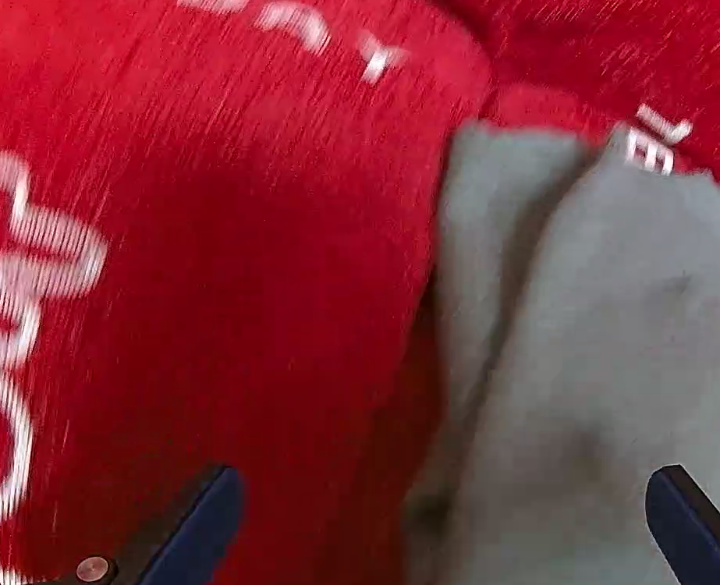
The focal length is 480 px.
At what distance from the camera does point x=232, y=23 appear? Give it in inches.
Around 7.1 inches
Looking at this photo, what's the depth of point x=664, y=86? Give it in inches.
Around 9.2 inches
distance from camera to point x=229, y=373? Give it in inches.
Around 5.3 inches
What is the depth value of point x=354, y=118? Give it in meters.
Around 0.191 meters
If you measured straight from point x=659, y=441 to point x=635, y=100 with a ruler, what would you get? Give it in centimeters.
Around 22.4 centimeters
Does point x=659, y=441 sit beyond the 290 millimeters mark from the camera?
No
